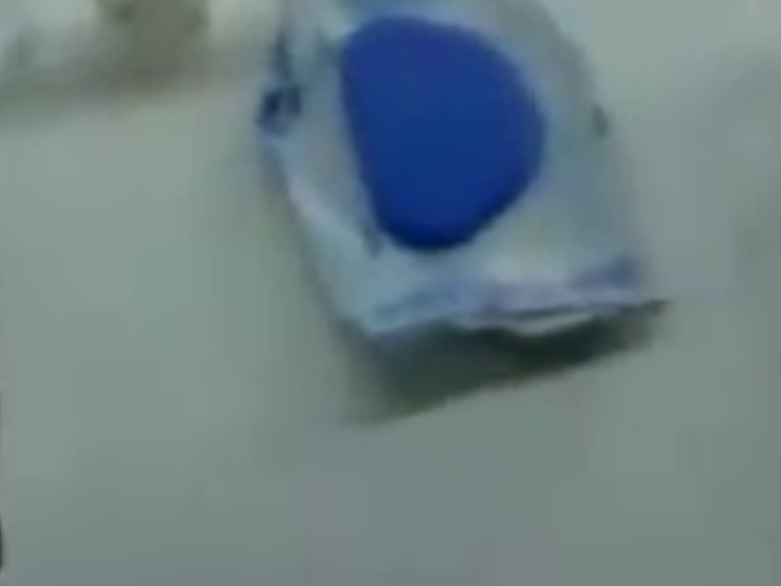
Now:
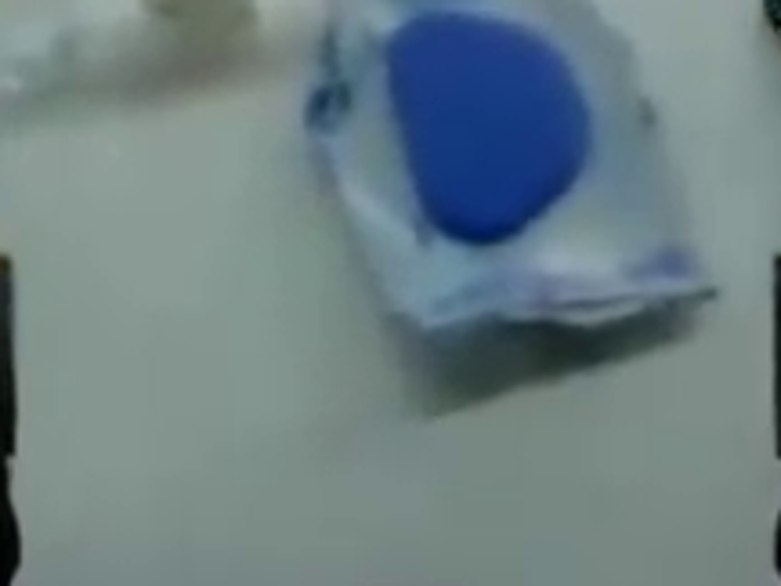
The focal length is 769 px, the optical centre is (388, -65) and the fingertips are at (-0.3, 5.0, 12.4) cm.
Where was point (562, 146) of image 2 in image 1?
[514, 154]
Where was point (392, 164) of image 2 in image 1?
[342, 169]
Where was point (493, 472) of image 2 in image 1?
[441, 479]
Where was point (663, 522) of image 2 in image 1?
[614, 531]
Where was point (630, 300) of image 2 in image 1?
[578, 310]
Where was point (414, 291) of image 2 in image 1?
[360, 297]
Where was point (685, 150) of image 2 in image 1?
[637, 158]
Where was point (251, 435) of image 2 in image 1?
[200, 440]
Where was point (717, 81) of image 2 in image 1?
[672, 90]
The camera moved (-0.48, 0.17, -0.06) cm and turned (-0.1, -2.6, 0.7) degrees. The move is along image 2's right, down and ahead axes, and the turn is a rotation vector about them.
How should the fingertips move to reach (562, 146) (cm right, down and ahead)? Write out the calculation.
Same point in image 1: (514, 154)
Lens distortion: too large to triangulate
Estimated depth ≈ 27.5 cm
Right of the camera ≈ 6.5 cm
Down from the camera ≈ 7.9 cm
From the fingertips = (right, down, depth) - fingertips = (6.5, 7.9, 27.5) - (-0.3, 5.0, 12.4) = (6.8, 2.9, 15.1) cm
Is that point where the fingertips would close? no
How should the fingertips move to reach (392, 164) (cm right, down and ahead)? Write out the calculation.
Same point in image 1: (342, 169)
Lens distortion: too large to triangulate
Estimated depth ≈ 27.5 cm
Right of the camera ≈ 0.1 cm
Down from the camera ≈ 8.4 cm
From the fingertips = (right, down, depth) - fingertips = (0.1, 8.4, 27.5) - (-0.3, 5.0, 12.4) = (0.4, 3.4, 15.1) cm
Is that point where the fingertips would close? no
